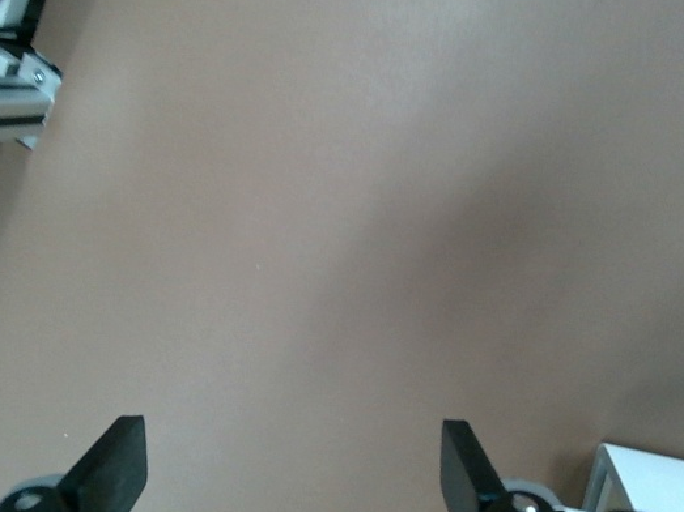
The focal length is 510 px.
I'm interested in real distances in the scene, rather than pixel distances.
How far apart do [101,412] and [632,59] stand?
58.1 cm

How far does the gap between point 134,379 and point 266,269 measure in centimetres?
19.8

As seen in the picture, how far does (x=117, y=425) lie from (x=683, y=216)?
0.39m

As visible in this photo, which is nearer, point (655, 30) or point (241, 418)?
point (655, 30)

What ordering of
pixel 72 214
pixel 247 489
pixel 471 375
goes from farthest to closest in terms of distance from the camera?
pixel 247 489, pixel 72 214, pixel 471 375

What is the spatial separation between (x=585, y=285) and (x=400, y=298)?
144 mm

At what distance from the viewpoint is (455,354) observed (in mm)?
435

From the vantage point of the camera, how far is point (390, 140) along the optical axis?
0.39 meters

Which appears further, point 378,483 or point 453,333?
point 378,483

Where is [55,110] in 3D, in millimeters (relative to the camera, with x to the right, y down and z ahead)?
(-256, -130, 442)

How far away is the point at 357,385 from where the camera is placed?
464 millimetres

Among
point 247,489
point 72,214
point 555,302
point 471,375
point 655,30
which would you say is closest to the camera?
point 655,30

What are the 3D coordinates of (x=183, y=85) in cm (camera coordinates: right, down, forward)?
(-13.1, -14.1, 41.2)

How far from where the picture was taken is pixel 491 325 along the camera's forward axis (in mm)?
421

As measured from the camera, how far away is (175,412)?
51.7 cm

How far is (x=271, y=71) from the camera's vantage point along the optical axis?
0.40 metres

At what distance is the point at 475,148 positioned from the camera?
38.2cm

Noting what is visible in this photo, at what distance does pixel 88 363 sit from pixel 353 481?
0.977ft

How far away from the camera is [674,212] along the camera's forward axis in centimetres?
36.7

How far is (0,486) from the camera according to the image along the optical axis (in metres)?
0.61

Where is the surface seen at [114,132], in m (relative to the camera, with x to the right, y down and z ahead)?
(-0.200, -0.109, 0.437)

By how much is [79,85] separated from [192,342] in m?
0.25

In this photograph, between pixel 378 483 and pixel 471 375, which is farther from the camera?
pixel 378 483
